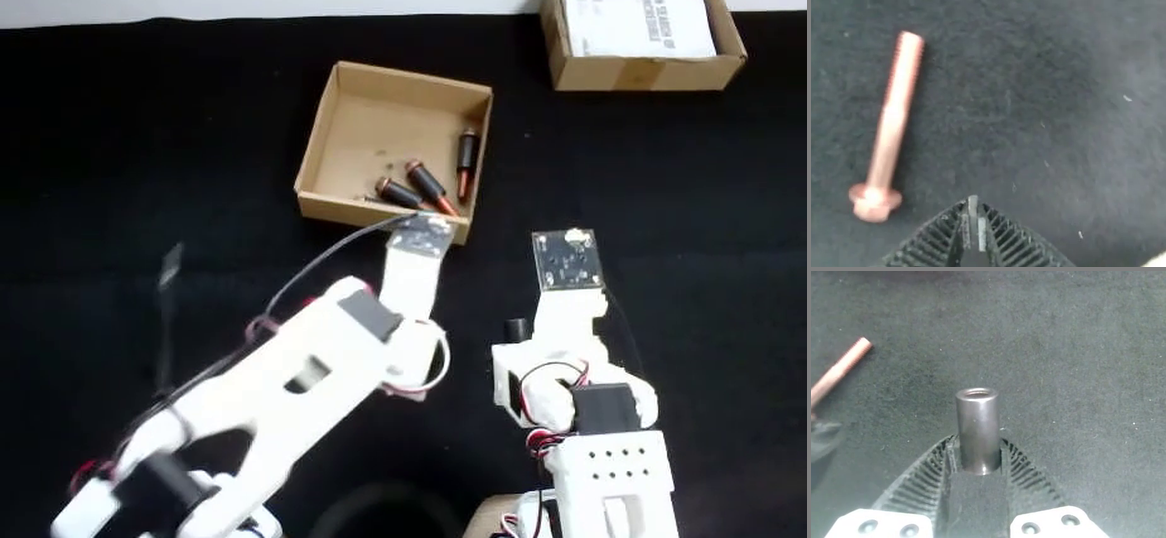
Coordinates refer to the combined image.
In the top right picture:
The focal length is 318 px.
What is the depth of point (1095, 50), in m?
0.129
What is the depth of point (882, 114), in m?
0.127
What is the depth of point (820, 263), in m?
0.152
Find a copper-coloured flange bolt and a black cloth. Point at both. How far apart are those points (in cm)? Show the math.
Copper-coloured flange bolt: at (885, 133), depth ≈ 12.7 cm
Black cloth: at (1101, 106), depth ≈ 13.6 cm
Gap across the image ≈ 9.0 cm
Depth gap = 13.6 − 12.7 = 0.9 cm
Straight-line distance = √(gap across the image² + depth gap²) = √(9.0² + 0.9²) = 9.0 cm
